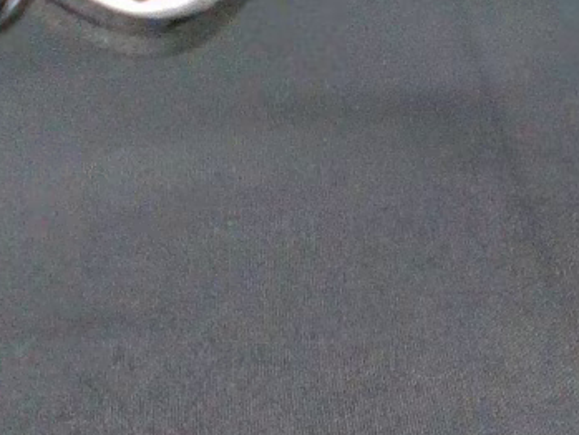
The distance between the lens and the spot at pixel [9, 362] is 24 centimeters.
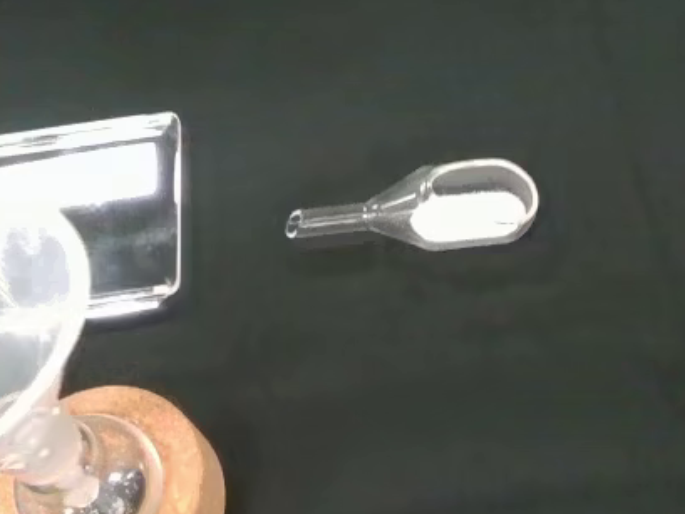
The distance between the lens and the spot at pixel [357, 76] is 49 centimeters.
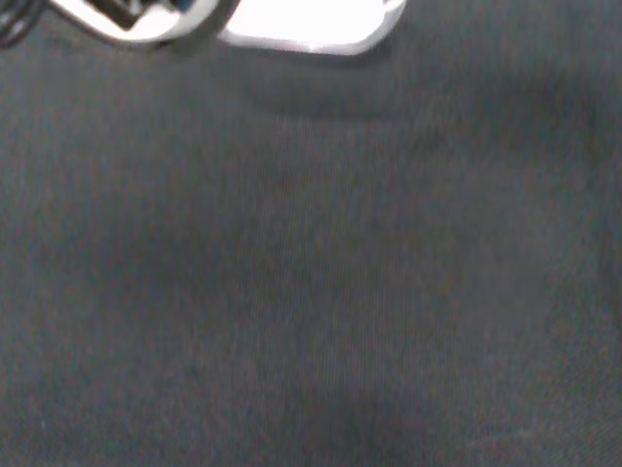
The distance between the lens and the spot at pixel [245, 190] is 19 centimeters.
